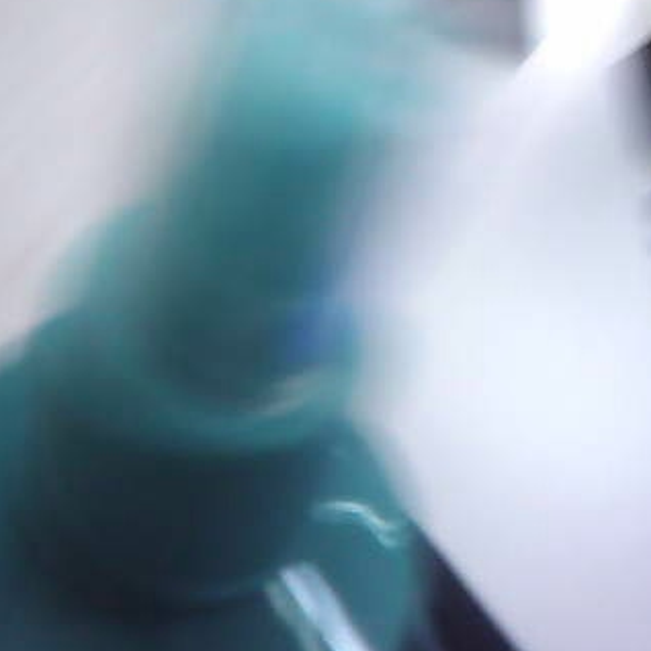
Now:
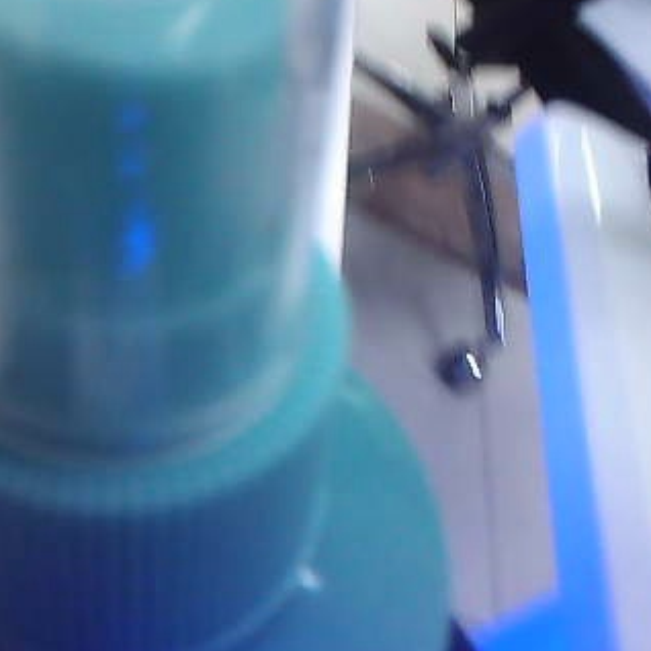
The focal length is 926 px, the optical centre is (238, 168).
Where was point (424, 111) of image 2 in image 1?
hidden
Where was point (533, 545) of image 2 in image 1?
out of view
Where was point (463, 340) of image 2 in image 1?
out of view
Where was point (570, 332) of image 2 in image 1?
out of view
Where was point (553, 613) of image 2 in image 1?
out of view
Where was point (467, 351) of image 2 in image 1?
out of view
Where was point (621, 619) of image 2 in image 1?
out of view
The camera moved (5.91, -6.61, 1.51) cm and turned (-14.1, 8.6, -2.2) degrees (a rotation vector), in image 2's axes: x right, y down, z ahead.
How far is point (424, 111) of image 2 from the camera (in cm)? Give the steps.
Same point in image 1: hidden, so can't triangulate
Depth ≈ 143.6 cm
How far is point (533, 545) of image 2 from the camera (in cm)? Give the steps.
Same point in image 1: out of view, so can't triangulate
Depth ≈ 133.1 cm
